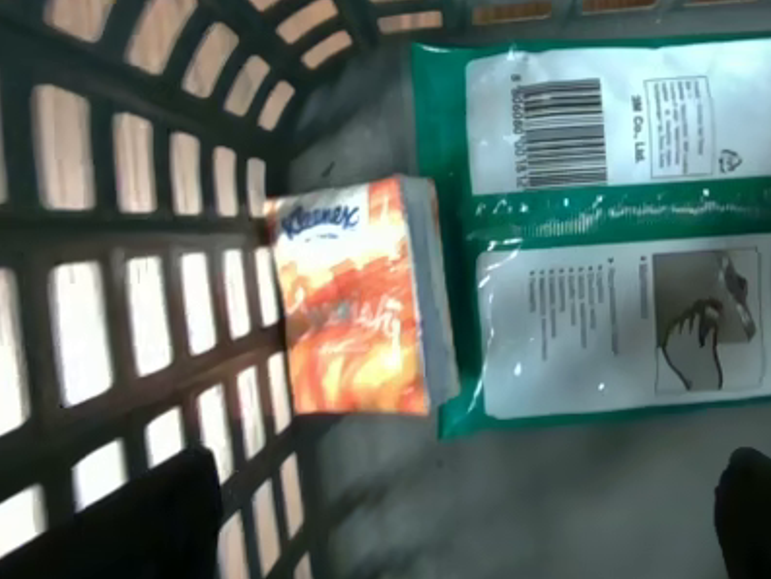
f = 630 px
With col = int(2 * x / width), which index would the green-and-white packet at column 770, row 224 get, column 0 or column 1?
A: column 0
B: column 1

B: column 1

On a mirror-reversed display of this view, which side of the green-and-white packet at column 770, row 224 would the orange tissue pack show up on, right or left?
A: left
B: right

B: right

